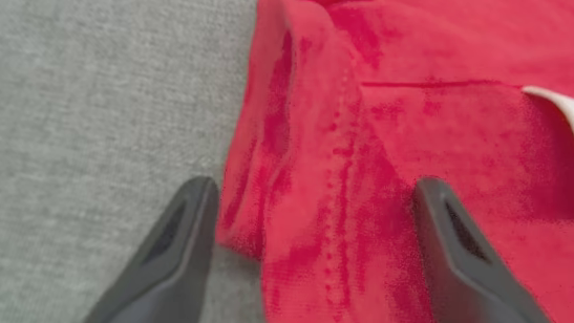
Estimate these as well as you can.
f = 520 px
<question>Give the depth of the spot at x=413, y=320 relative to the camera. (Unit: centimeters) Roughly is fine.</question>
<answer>9 centimeters</answer>
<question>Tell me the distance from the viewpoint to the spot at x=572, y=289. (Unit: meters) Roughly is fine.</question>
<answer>0.10 meters</answer>
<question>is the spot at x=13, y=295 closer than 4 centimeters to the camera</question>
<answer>No</answer>
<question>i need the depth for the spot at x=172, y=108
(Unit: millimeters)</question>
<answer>111 millimeters</answer>
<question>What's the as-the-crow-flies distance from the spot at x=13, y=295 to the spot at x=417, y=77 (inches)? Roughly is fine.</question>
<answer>4 inches</answer>
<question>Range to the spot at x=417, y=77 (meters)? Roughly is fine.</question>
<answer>0.12 meters</answer>
